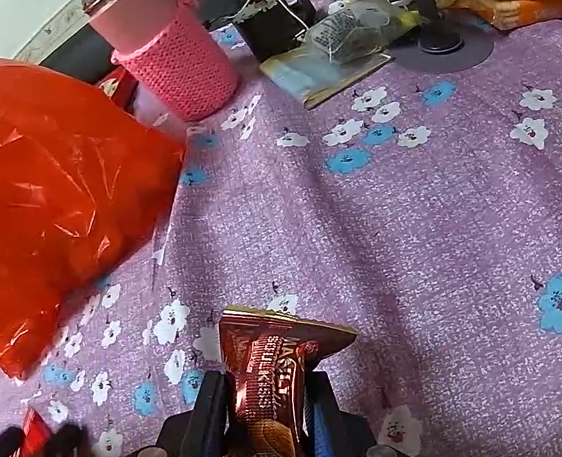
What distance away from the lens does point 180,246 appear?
23.1 cm

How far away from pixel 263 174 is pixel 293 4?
0.206 metres

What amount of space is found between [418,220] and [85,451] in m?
0.235

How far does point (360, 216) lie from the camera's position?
0.195 m

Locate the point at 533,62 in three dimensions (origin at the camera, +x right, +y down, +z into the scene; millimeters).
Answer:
(168, -118, 202)

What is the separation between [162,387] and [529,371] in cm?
17.5

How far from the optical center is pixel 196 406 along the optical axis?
95mm

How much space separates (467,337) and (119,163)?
239 mm

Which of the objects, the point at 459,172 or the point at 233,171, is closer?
the point at 459,172

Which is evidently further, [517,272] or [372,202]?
[372,202]

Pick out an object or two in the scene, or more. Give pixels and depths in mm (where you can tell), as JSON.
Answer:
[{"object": "pink-sleeved bottle", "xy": [165, 46], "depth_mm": 286}, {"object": "red plastic bag", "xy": [20, 203], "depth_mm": 240}, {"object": "red packet", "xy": [33, 436]}, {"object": "brown foil snack packet", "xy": [265, 417], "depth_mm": 101}]

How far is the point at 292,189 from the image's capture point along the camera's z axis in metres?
0.216

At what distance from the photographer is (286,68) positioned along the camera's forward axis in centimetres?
31.8

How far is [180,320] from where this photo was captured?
7.68 inches

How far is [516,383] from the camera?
0.118 meters

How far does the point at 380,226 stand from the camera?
18.8 centimetres

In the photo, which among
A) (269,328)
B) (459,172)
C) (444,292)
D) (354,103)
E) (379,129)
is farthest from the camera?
(354,103)

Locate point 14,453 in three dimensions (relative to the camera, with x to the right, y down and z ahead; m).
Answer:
(-0.188, 0.151, 0.189)
